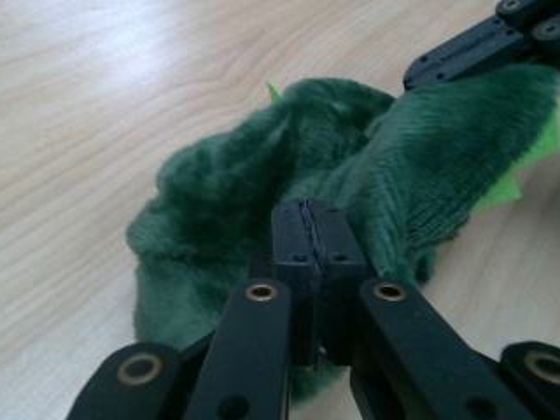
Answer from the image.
Operator: Depth reading at pixel (455, 105)?
Robot: Approximately 0.12m.
Operator: Tell me how far into the scene pixel (384, 342) sits, measured from the camera.
Robot: Approximately 0.06m.
Operator: Find the distance between pixel (16, 349) and the camera.
Robot: Approximately 0.15m.
Operator: Is pixel (28, 399) nearer the camera than pixel (28, 18), or is it the reverse?
Robot: Pixel (28, 399).
Operator: Not the pixel distance, the real one: how far is pixel (384, 342) from pixel (28, 18)?
Robot: Approximately 0.31m.
Operator: Range to pixel (83, 55)?
Robot: Approximately 0.24m.
